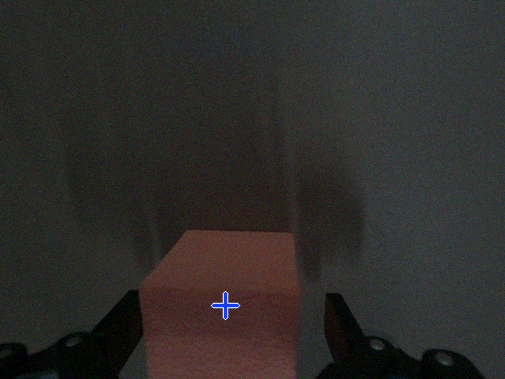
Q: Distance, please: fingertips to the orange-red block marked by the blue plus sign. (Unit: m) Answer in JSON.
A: {"estimate_m": 0.059}
